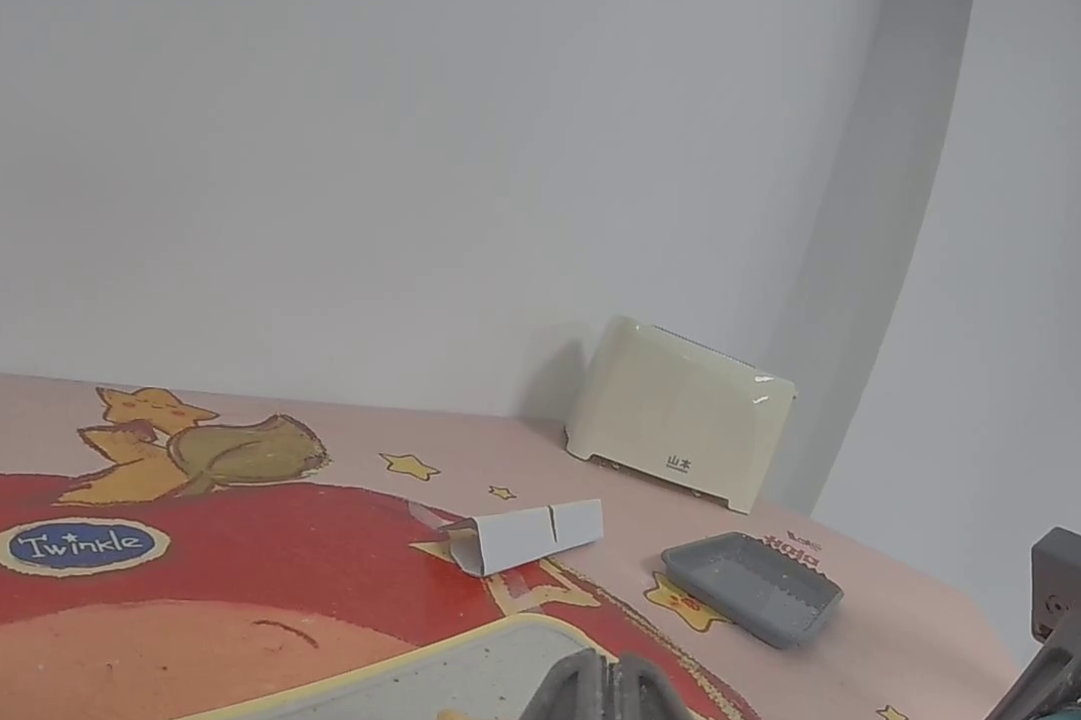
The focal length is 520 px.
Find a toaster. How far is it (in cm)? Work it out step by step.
Location: (666, 405)
Edge pixels: (586, 380), (773, 451)
Apparent size = √((773 − 586)² + (451 − 380)²) = 200 px
Physical size ≈ 23.1 cm
Depth = focal length × physical size / apparent size = 520 × 23.1 / 200 = 60.1 cm
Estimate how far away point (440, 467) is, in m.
0.378
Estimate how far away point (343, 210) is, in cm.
35.4
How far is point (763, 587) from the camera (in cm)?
37.1
